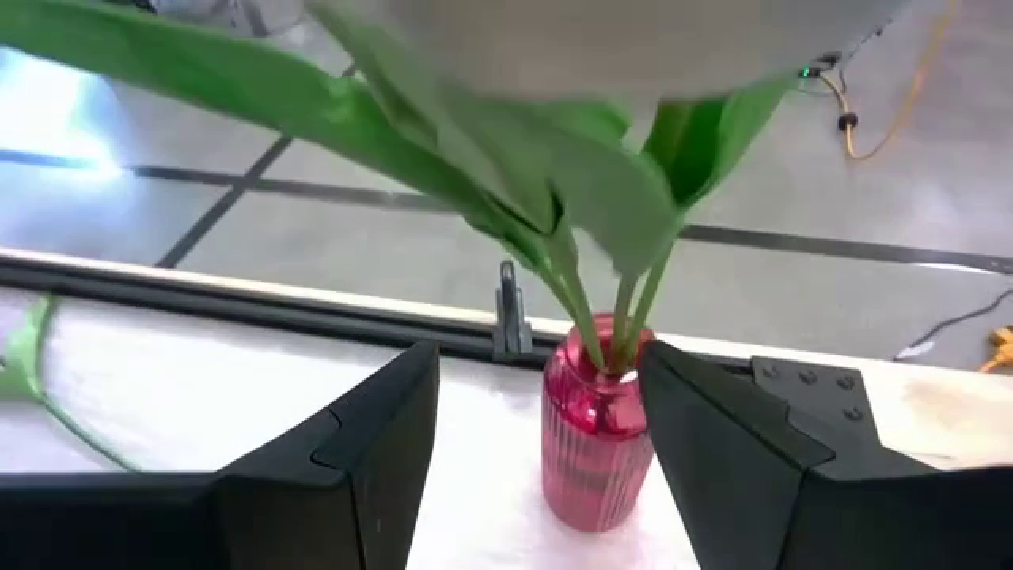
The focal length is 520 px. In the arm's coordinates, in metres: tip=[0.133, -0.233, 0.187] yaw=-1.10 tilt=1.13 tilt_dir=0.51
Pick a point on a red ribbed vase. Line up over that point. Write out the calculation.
Red ribbed vase: at (597, 426)
Spot straight below the gripper: below the picture
Error right in the picture ≈ 0.019 m
Error up in the picture ≈ 0.030 m
Picture right, in the arm's axes = (cos(yaw), sin(yaw)) = (cos(-1.10), sin(-1.10)) = (0.454, -0.891)
Picture up, in the arm's axes = (-sin(yaw), cos(yaw)) = (0.891, 0.454)
Move = error right × picture right + error up × picture up = 0.019 × (0.454, -0.891) + 0.030 × (0.891, 0.454) = (0.035, -0.003) m
Target = tip + move = (0.133, -0.233) + (0.035, -0.003) = (0.168, -0.236) m
Length of the move = √(0.035² + (-0.003)²) = 0.035 m
Lined up already (within 0.02 m)? 0.035 ≥ 0.02, so no
